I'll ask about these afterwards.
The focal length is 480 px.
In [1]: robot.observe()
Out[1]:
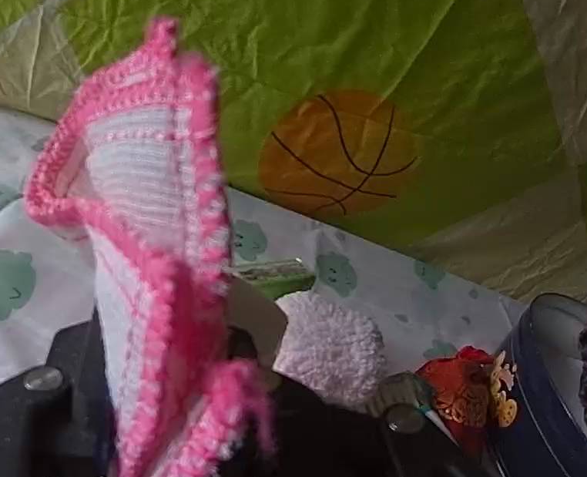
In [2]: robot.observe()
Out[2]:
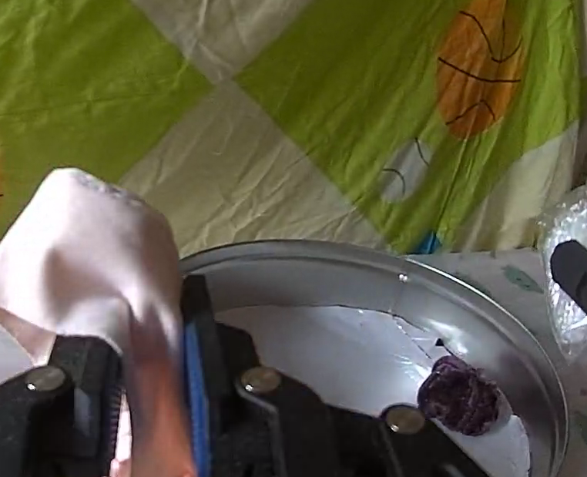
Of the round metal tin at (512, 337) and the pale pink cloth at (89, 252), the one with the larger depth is the round metal tin.
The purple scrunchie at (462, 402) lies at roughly 27.8 centimeters from the camera.
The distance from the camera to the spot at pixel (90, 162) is 35.7 centimeters.
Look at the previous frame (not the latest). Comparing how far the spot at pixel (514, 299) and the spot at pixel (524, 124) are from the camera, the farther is the spot at pixel (514, 299).
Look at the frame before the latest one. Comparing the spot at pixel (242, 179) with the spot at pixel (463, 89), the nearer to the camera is the spot at pixel (463, 89).
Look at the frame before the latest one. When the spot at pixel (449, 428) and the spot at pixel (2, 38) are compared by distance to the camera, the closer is the spot at pixel (449, 428).
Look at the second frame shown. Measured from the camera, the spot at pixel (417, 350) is 36.2 centimeters away.
